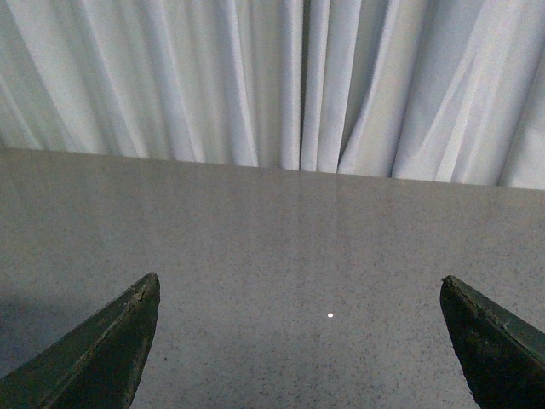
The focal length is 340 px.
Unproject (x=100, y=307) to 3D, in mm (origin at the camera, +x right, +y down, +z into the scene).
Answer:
(-204, 117, 400)

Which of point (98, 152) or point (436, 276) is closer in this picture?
point (436, 276)

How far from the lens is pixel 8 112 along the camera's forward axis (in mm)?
774

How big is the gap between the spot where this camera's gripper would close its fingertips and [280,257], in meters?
0.370

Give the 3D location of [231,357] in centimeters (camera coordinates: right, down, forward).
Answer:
(-4.2, 15.0, 34.1)

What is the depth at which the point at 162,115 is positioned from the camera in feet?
2.314

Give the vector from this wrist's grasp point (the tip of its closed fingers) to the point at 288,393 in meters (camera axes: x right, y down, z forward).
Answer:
(0.006, 0.147, 0.209)

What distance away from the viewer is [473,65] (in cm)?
48.4

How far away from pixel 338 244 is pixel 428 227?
14.7 centimetres

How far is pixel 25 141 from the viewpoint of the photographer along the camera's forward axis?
2.671 ft

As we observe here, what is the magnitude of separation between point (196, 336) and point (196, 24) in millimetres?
522

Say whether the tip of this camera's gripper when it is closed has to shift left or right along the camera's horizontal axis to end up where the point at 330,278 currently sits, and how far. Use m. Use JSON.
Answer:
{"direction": "right", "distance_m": 0.066}

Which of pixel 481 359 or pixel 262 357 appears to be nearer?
pixel 481 359

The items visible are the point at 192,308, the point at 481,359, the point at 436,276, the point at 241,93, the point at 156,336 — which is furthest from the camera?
the point at 241,93

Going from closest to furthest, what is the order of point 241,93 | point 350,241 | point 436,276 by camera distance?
point 436,276, point 350,241, point 241,93

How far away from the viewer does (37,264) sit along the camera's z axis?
1.525 ft

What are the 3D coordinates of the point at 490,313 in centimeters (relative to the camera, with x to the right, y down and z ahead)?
(5.2, 2.5, 8.0)

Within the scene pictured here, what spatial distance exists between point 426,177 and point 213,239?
0.402m

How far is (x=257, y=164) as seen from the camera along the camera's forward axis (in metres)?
0.718

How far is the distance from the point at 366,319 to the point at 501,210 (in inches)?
13.39

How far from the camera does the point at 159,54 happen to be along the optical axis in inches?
24.17

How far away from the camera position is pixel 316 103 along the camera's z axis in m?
0.590

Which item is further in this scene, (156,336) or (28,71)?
(28,71)

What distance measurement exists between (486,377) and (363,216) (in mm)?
472

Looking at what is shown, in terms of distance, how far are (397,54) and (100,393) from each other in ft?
1.906

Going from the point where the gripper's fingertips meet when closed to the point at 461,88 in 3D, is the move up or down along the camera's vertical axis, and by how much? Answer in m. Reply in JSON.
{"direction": "up", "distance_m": 0.204}

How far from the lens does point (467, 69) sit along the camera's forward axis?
489 mm
